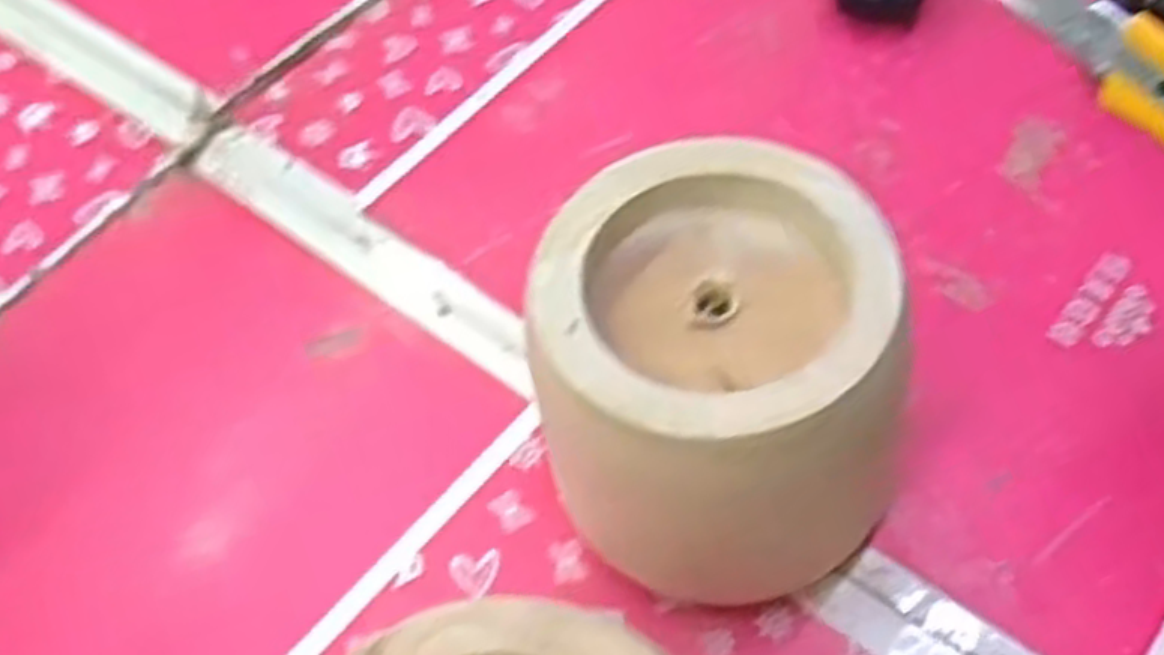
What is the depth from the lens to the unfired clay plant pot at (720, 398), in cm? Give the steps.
Edges: (717, 136), (717, 605)
Actual size parallel to the image plane ≈ 17.1 cm
Size in pixels = 605 - 136 = 469 px
Focal length ≈ 1110 px
Distance from the camera = focal length * actual size / size in pixels = 1110 * 17.1 / 469 = 40.5 cm
